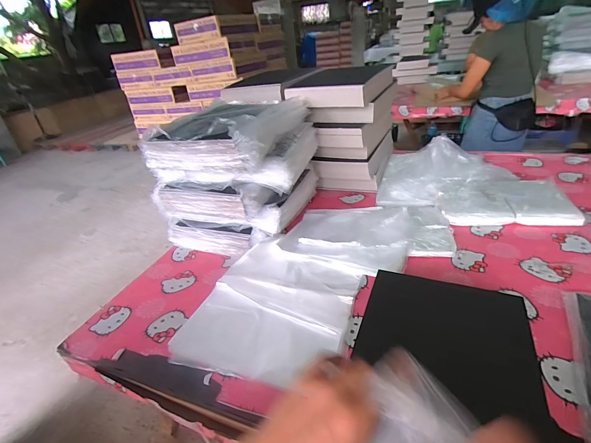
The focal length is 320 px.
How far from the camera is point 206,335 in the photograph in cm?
63.6

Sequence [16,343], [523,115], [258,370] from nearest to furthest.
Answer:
[258,370], [523,115], [16,343]

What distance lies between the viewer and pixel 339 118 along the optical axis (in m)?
1.000

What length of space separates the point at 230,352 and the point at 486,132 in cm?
188.5

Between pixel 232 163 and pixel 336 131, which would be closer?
pixel 232 163

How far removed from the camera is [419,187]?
1.053 metres

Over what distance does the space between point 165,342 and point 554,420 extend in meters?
0.661

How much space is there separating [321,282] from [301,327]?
138 millimetres

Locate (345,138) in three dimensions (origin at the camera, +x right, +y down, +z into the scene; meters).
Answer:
(0.162, -0.267, 1.023)

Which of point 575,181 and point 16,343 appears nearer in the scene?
point 575,181

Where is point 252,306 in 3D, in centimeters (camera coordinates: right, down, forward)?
(-9.4, 18.4, 68.8)

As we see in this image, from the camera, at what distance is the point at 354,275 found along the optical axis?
29.58 inches

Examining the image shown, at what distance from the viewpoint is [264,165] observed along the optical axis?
0.772m

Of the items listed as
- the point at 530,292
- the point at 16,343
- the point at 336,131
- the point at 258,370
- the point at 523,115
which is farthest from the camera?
the point at 16,343

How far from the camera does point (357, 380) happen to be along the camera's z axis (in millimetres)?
272

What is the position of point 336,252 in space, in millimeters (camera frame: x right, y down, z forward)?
(105, 80, 811)

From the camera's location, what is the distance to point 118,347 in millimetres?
646

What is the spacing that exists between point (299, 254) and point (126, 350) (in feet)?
1.429

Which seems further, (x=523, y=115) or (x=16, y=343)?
(x=16, y=343)

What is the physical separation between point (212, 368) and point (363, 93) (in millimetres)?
817

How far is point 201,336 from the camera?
0.636 metres

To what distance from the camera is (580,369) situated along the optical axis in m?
0.495

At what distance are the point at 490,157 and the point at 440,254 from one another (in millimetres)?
703
